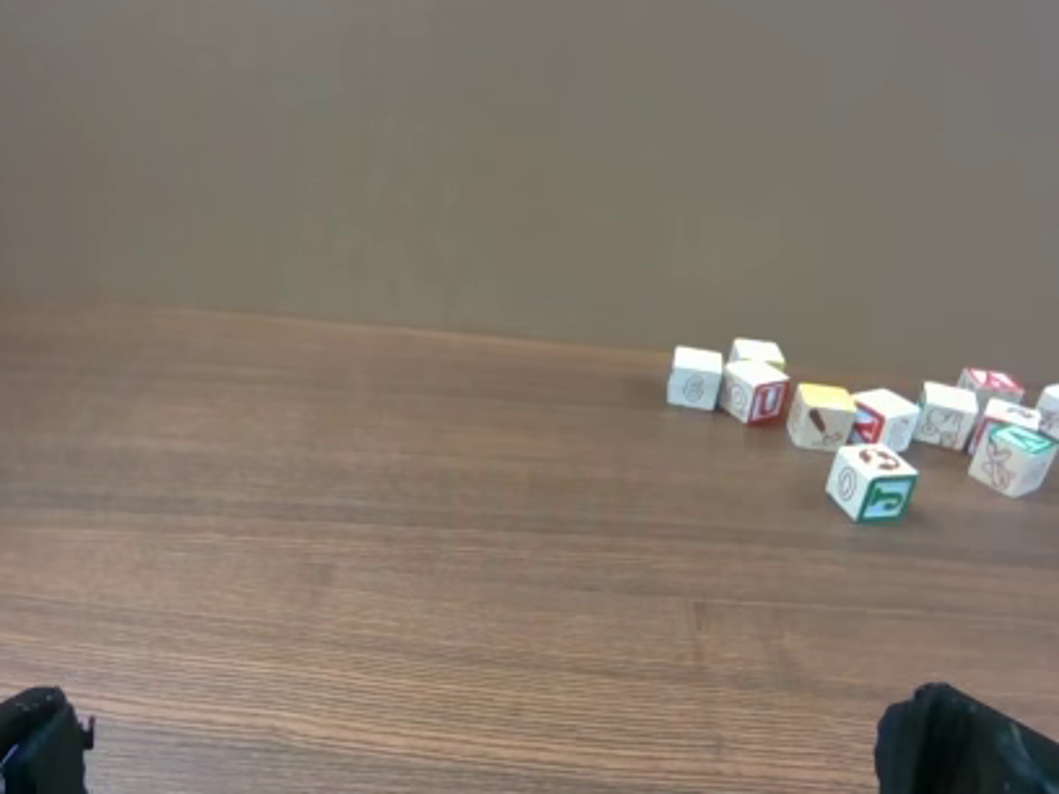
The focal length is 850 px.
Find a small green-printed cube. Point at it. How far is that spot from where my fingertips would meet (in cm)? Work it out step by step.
Where the fingertips would meet: at (486, 733), depth ≈ 9.5 cm
Small green-printed cube: at (1016, 455), depth ≈ 47.9 cm
Forward = object depth - fingertip depth = 47.9 - 9.5 = 38.4 cm
Right of the fingertips ≈ 30.0 cm
Down from the fingertips ≈ -2.2 cm
Distance = sqrt(forward^2 + right^2 + down^2) = sqrt(38.4^2 + 30.0^2 + (-2.2)^2) = 48.8 cm
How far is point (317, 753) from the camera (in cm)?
29.4
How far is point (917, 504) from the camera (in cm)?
46.7
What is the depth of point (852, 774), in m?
0.305
